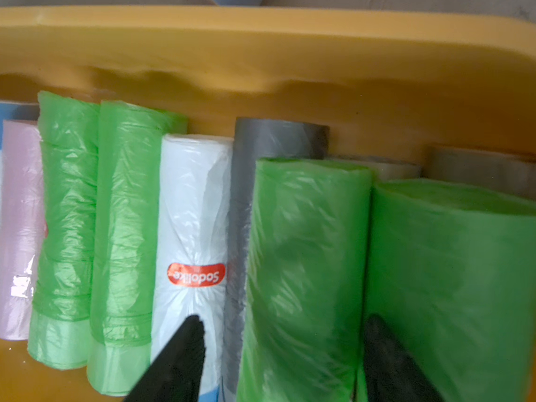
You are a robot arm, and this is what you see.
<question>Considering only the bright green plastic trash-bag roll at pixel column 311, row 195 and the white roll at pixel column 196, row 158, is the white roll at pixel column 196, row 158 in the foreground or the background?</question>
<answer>The background</answer>
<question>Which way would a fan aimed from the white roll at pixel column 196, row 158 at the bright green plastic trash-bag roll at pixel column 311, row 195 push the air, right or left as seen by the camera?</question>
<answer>Right</answer>
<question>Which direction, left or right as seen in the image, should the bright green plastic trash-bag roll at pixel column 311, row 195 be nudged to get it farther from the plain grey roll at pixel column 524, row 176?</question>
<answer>Left</answer>
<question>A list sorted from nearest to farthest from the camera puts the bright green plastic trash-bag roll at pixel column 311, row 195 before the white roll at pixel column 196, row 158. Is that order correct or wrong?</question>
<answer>Correct</answer>
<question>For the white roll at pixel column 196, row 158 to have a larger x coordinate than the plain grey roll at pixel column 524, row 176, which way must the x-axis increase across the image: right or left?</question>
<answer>Left</answer>
